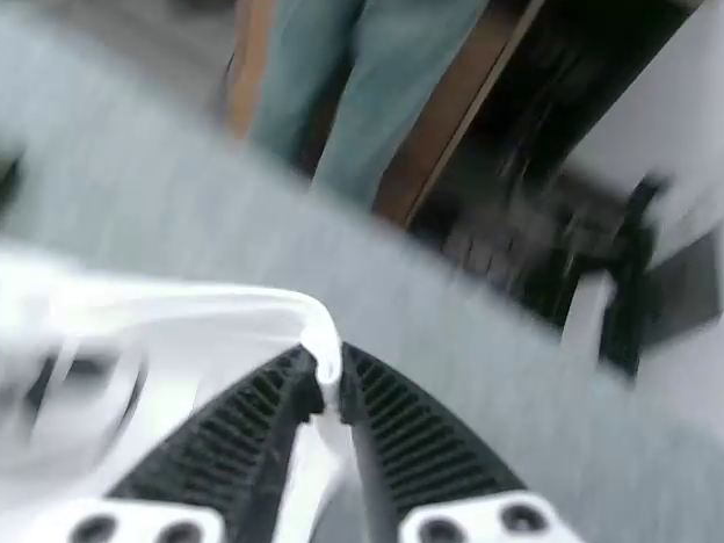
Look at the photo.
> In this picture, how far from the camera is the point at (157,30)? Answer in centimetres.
Maybe 142.4 cm.
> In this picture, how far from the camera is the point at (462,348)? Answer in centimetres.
Maybe 34.6 cm.
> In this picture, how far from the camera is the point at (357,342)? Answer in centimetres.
Maybe 32.6 cm.
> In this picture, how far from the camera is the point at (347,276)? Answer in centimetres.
Maybe 34.6 cm.
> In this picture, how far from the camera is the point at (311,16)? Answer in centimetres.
Maybe 81.5 cm.
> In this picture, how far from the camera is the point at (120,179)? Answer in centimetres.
Maybe 33.2 cm.
